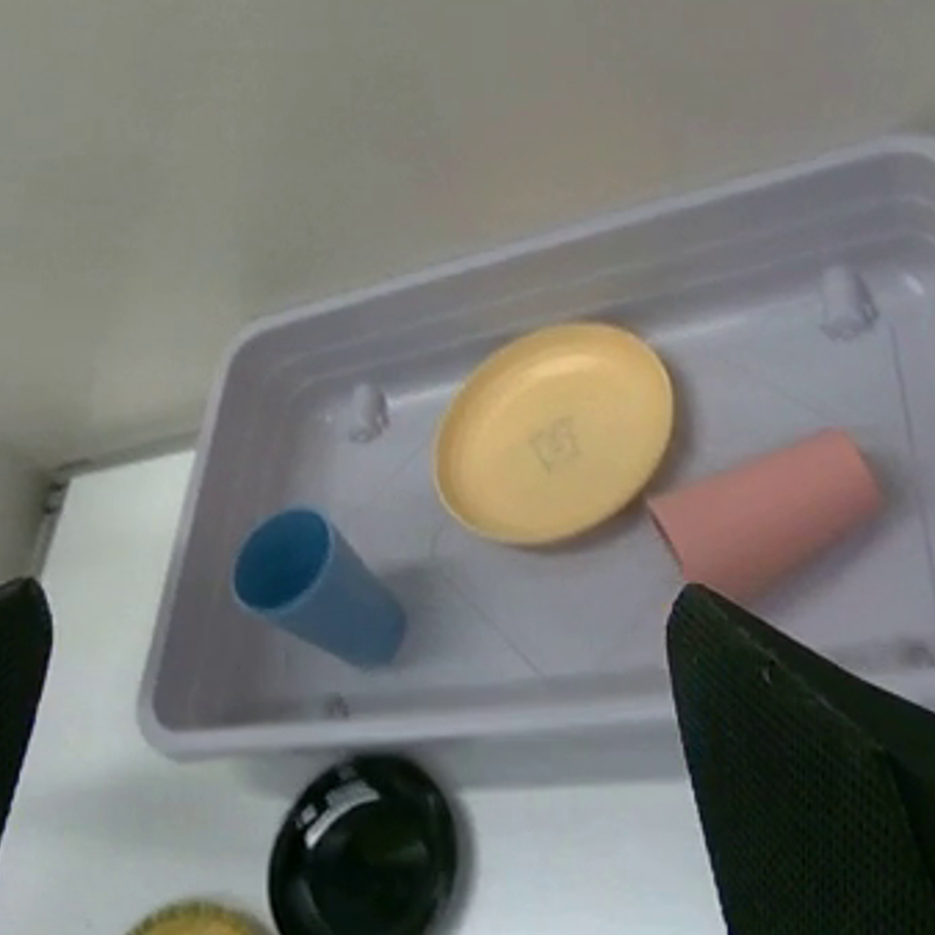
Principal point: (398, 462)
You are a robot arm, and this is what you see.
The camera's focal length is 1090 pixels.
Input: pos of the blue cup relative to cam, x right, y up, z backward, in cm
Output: (-8.9, -9.7, -80.4)
